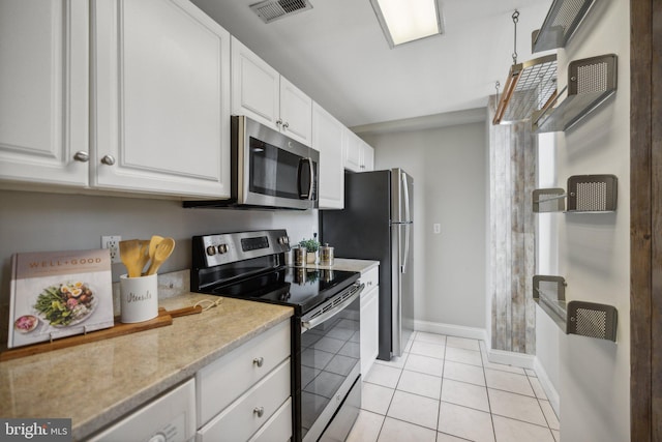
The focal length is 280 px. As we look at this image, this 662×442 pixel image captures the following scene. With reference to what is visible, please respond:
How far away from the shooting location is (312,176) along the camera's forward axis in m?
1.80

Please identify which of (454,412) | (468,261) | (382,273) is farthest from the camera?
(468,261)

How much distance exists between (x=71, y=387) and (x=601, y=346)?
1.39 metres

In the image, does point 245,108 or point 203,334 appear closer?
point 203,334

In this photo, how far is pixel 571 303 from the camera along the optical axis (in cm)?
81

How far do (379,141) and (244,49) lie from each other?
2.39 meters

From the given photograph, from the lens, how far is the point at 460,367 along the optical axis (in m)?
2.47

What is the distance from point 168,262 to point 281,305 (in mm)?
639

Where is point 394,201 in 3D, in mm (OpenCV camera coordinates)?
(582, -180, 2527)

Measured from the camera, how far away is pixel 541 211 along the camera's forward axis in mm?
1066

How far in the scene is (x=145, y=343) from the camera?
0.86 metres

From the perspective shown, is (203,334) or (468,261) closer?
(203,334)

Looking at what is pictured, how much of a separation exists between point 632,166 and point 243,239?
168 cm

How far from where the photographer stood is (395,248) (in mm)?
2551

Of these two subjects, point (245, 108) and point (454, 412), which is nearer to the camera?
point (245, 108)

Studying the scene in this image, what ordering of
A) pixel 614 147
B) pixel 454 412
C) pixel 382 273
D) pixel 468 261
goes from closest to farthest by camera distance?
pixel 614 147, pixel 454 412, pixel 382 273, pixel 468 261

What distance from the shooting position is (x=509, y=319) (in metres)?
2.52

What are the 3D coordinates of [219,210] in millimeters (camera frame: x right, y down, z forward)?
(-689, -64, 1713)

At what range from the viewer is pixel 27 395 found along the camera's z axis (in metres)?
0.60

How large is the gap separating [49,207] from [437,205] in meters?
3.20

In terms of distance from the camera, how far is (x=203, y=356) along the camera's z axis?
77 cm

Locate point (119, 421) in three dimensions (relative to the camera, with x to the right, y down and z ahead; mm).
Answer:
(-448, 425, 586)

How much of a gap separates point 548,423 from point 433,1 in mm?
2601
